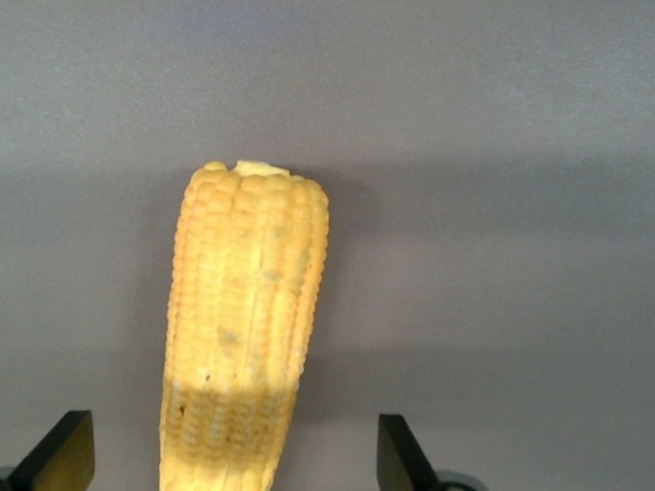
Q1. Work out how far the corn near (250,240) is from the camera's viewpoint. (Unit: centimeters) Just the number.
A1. 14.8

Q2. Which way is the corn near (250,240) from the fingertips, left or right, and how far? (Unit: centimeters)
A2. right: 0.4

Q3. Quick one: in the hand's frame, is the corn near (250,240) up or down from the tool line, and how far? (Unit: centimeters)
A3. up: 6.4

